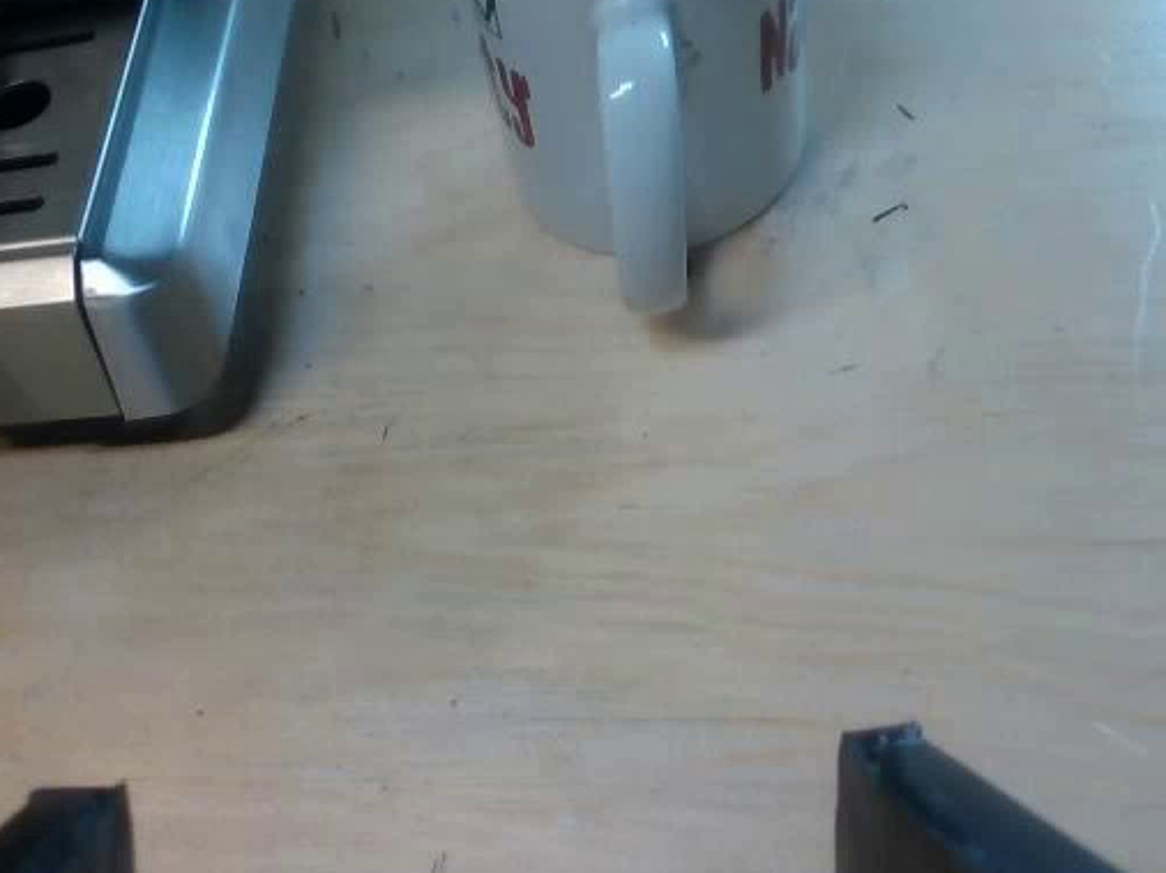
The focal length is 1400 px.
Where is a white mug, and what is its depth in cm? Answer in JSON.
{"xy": [646, 81], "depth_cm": 29.7}
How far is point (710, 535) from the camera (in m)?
0.33
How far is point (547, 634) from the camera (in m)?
0.32
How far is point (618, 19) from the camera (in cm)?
30.3
